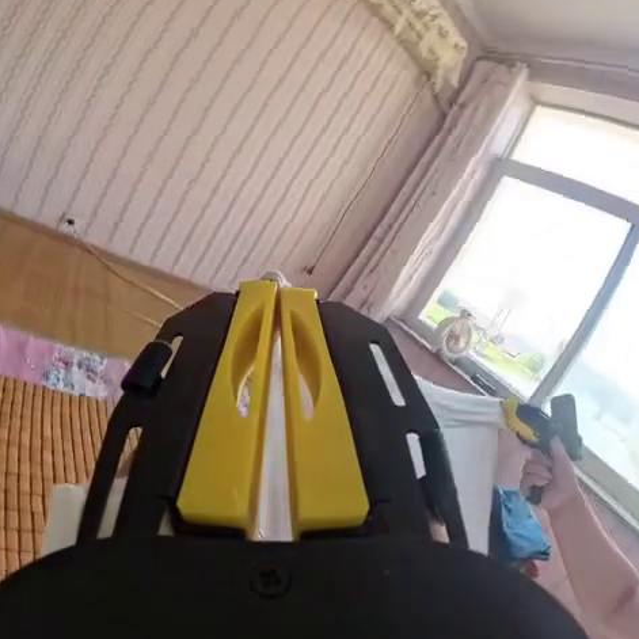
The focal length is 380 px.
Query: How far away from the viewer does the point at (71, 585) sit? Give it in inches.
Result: 1.7 inches
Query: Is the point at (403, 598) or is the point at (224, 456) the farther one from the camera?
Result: the point at (224, 456)
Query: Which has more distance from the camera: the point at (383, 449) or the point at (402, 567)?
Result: the point at (383, 449)
